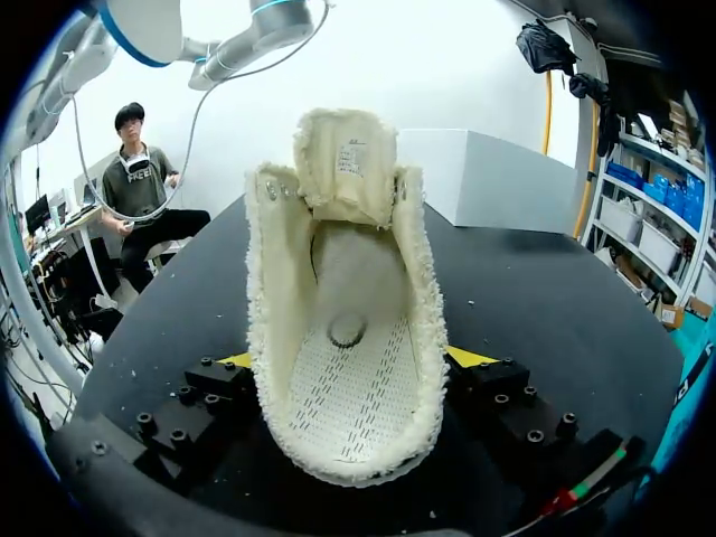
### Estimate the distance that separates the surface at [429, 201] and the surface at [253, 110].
approx. 136.2 cm

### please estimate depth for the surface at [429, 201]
approx. 40.2 cm

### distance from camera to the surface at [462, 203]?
approx. 30.4 cm

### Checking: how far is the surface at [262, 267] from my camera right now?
approx. 9.0 cm

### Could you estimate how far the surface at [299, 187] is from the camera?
approx. 14.2 cm

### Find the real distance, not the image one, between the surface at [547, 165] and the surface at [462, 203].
approx. 19.0 cm

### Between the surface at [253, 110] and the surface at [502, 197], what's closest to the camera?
the surface at [502, 197]

